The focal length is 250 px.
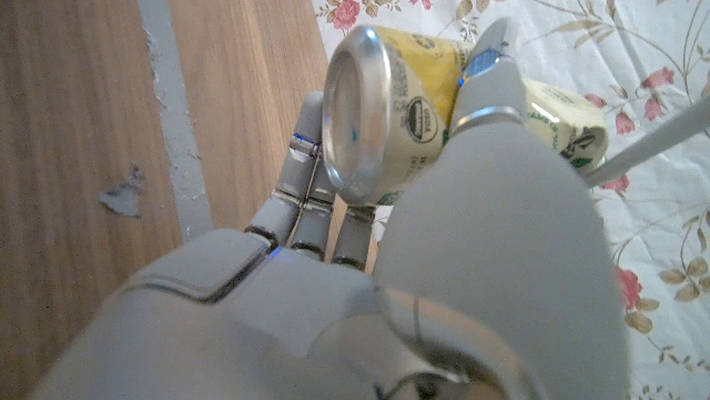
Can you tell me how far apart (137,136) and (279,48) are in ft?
0.81

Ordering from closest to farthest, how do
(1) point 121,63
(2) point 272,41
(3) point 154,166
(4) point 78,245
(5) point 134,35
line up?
(4) point 78,245 → (3) point 154,166 → (1) point 121,63 → (5) point 134,35 → (2) point 272,41

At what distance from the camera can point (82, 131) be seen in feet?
0.57

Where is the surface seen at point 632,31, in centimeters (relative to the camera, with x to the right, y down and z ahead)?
(31.8, -19.0, 28.7)

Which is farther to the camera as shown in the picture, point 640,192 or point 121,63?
point 640,192

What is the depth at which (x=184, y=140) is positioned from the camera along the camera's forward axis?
258 millimetres

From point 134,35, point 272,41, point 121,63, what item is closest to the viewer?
point 121,63

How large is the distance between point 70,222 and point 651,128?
0.54 metres

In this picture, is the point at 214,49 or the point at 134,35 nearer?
the point at 134,35

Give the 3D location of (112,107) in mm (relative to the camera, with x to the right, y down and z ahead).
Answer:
(-207, -78, 207)

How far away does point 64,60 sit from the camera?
19.6 cm

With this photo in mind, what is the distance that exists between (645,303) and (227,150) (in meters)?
0.55

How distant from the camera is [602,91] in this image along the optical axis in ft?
0.98

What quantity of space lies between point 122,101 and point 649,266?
0.59 metres

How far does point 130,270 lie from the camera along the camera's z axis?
151 mm

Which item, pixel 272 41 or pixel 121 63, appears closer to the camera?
pixel 121 63

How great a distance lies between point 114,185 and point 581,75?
0.48 meters

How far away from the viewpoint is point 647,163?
0.29 m

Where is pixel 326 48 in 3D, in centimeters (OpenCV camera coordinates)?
(-4.8, -21.7, 36.3)

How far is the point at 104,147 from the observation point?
0.18 meters

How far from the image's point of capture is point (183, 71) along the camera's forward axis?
328 millimetres

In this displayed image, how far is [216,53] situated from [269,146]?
0.533 ft

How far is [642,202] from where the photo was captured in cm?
30.0
